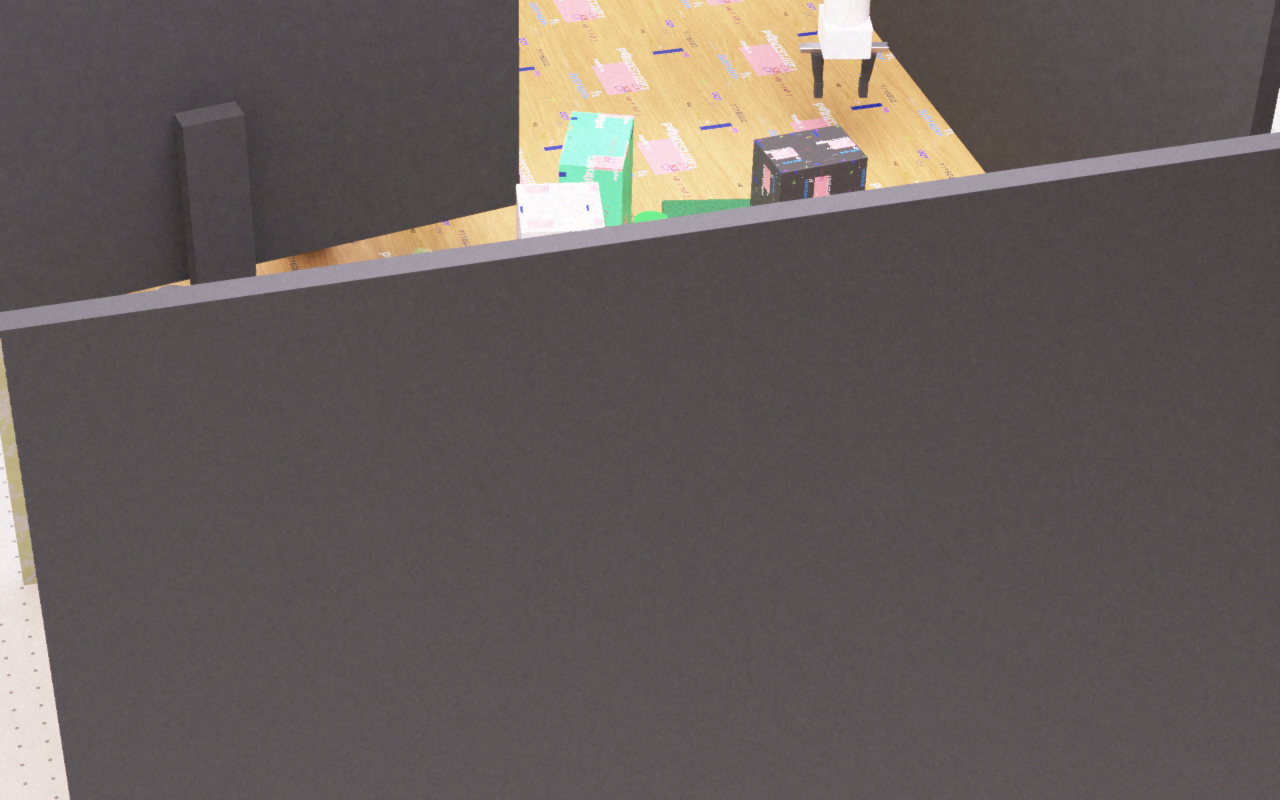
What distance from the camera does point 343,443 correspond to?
1633 millimetres

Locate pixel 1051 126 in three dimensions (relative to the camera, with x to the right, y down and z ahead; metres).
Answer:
(0.406, -0.270, 2.516)

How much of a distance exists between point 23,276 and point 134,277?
0.330 feet

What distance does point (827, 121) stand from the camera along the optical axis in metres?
2.773

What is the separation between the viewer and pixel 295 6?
7.193ft

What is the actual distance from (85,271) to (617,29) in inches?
34.80

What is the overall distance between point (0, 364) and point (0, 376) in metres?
0.018

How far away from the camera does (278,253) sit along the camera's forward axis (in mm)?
2326

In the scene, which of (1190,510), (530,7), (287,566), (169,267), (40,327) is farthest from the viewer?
(530,7)

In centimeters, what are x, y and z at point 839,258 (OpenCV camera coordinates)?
(13.0, -9.2, 166.4)

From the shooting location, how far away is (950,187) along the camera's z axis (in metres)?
1.669

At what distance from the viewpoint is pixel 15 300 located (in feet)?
7.321

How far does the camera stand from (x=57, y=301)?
7.385 ft

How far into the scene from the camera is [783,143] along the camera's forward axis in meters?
2.394

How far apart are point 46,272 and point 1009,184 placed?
3.096 feet

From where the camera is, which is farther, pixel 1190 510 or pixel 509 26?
pixel 509 26

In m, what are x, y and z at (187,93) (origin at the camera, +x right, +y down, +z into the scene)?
(-0.389, -0.264, 2.193)

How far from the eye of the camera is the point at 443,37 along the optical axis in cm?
227.6

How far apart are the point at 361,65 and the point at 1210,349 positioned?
83.1cm

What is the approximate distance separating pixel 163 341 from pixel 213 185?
69.8cm

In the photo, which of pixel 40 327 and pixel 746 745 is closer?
pixel 40 327

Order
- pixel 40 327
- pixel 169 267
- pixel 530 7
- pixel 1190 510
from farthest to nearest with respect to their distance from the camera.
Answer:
pixel 530 7 → pixel 169 267 → pixel 1190 510 → pixel 40 327

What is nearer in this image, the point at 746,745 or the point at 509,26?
the point at 746,745
